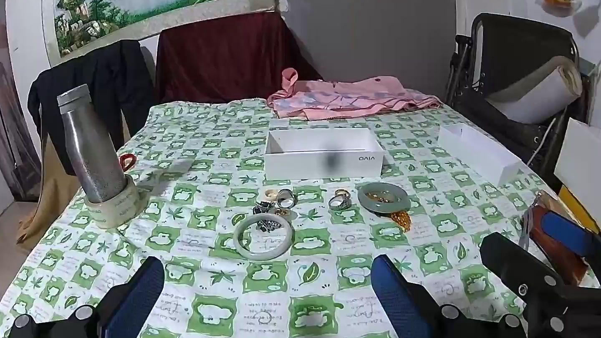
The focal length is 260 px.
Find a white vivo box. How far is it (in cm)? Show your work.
Location: (363, 159)
Endpoints: (264, 155), (385, 152)
Apparent span = sqrt((385 - 264)^2 + (155 - 152)^2) = 121 px
True span: about 18.5 cm
Depth = focal length * true span / apparent span = 260 * 18.5 / 121 = 39.8 cm
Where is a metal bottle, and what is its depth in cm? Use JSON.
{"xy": [89, 146], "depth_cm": 28.9}
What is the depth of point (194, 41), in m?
0.708
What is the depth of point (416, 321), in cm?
6.6
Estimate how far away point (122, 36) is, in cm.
83.7
